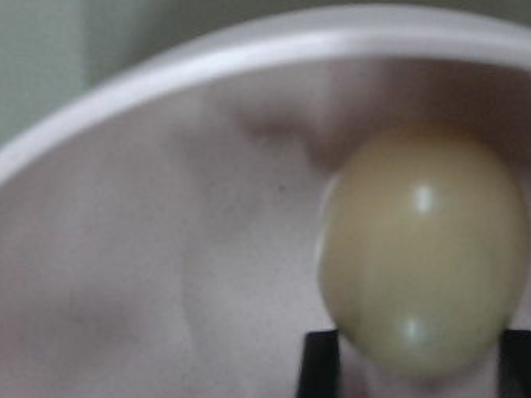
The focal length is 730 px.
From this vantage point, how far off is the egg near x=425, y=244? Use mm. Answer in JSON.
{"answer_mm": 137}

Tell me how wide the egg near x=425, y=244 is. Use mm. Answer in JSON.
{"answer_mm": 42}

